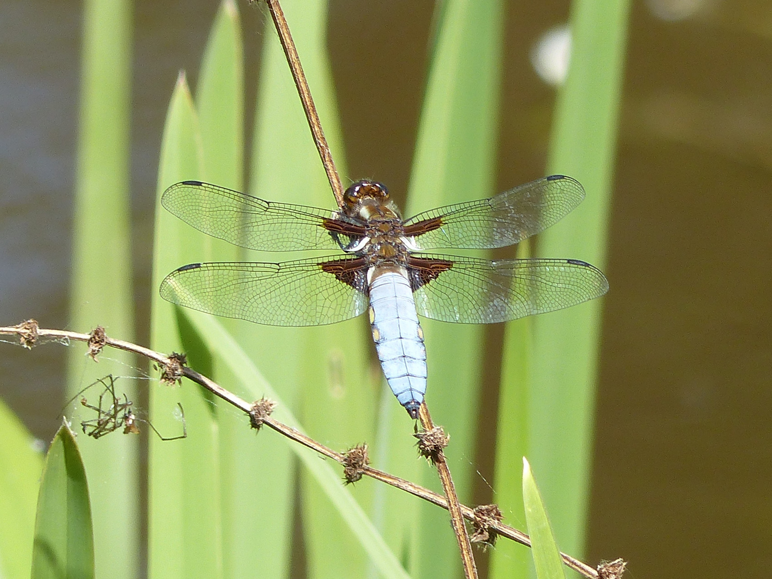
### Distance from camera: which is greater, the spider seen at (116, 413) or the dragonfly seen at (382, 265)?
The dragonfly

### Roughly how long would you say the dragonfly seen at (382, 265) is?
8 cm

### real length of the spider seen at (116, 413)?
2 cm

